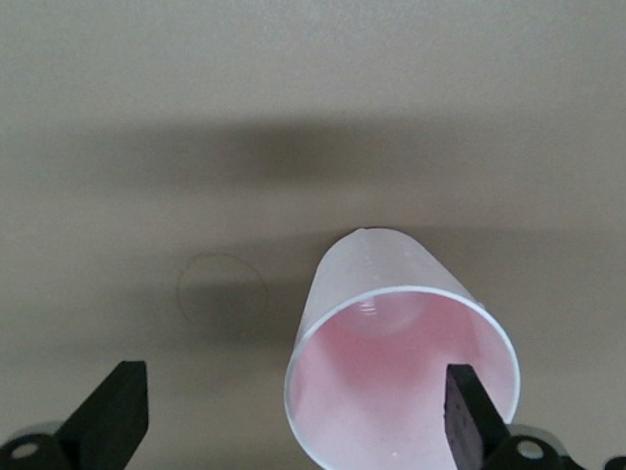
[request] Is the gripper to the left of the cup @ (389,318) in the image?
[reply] yep
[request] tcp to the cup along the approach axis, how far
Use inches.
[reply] approximately 3 in
